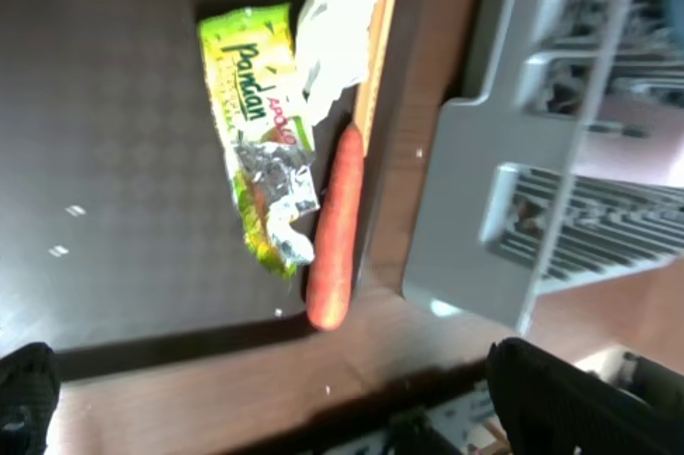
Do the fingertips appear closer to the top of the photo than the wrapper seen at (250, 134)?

No.

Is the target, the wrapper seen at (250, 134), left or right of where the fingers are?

Going by the photo, left.

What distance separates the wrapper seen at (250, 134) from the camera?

It's 24.9 cm away.

